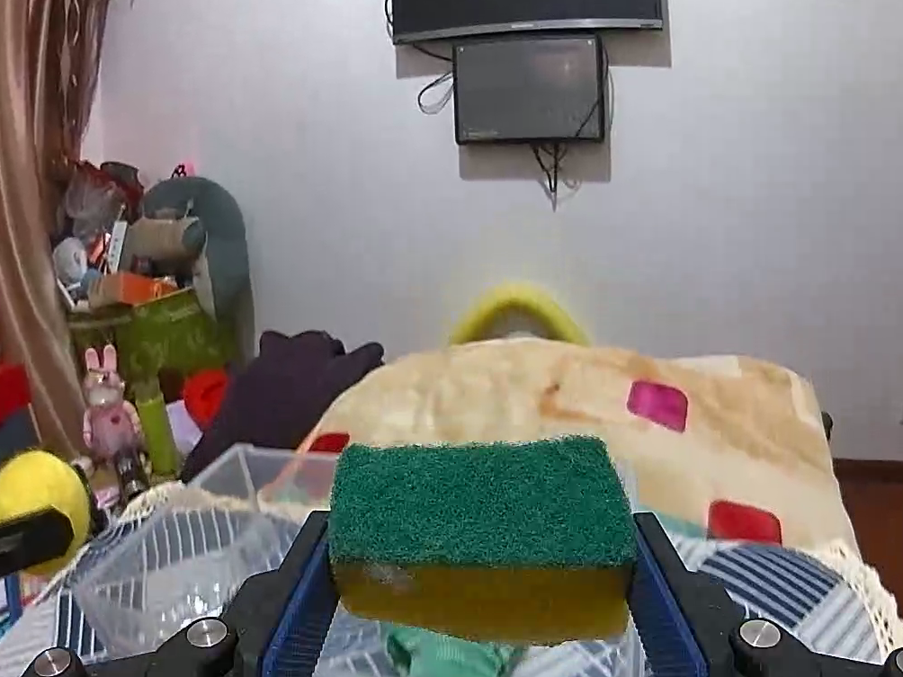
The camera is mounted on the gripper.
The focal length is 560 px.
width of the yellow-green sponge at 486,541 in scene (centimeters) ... 6
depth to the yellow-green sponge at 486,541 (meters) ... 0.10
